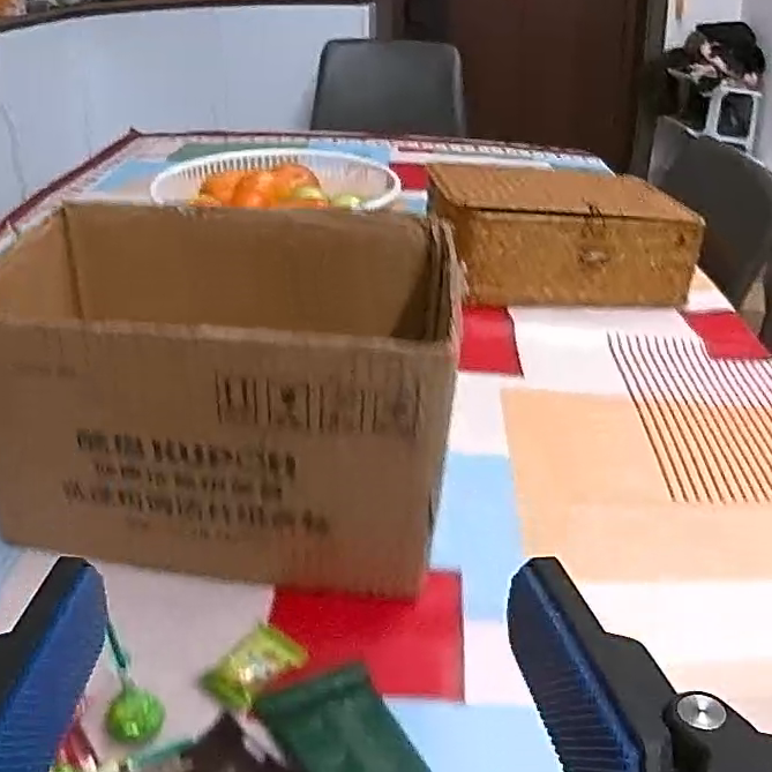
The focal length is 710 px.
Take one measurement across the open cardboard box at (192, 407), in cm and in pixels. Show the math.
Real size ≈ 20.1 cm
Edge pixels: (175, 569), (213, 210)
Size in the image = √((213 - 175)² + (569 - 210)²) = 361 px
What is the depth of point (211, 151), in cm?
114.1
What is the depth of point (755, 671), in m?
0.286
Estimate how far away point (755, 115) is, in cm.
179.7
